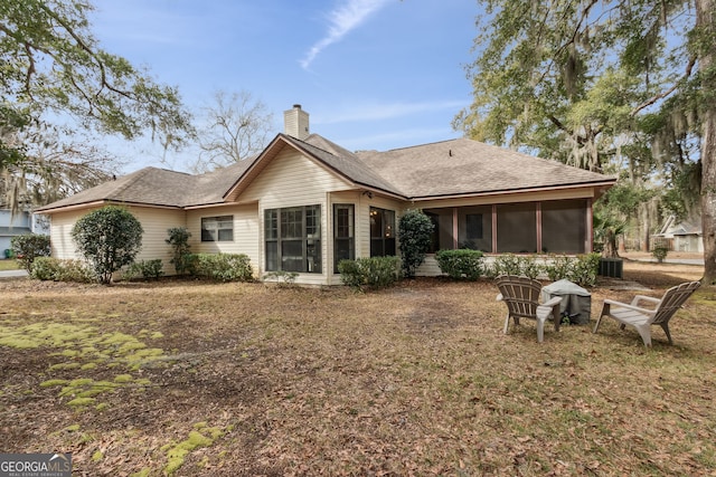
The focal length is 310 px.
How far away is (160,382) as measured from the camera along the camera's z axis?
11.8ft

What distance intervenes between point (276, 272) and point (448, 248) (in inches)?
262

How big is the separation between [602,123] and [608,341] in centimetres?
1522

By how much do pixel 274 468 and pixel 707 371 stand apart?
199 inches

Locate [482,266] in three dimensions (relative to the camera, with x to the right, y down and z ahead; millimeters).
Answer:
(4524, 1014, 11305)

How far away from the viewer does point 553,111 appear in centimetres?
1870

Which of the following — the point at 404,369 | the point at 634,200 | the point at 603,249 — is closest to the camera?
the point at 404,369

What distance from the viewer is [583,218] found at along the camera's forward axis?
1090 centimetres

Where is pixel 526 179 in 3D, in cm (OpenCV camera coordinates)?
(590, -208, 1091)

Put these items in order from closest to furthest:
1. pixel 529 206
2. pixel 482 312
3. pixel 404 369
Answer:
1. pixel 404 369
2. pixel 482 312
3. pixel 529 206

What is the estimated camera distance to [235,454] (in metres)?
2.37

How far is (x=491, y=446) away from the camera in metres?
2.45

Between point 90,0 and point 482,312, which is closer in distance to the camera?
point 482,312

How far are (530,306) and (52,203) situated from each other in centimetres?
2158

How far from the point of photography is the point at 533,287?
4.94 metres

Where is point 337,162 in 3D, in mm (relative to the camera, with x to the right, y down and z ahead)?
(-731, -2687, 11008)

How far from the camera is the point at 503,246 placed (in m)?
14.6

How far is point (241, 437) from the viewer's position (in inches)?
102

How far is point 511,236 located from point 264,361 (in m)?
13.8

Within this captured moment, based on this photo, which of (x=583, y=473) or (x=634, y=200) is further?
(x=634, y=200)

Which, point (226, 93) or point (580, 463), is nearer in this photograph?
point (580, 463)

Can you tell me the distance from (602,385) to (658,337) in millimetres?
2692

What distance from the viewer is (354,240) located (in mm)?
10352
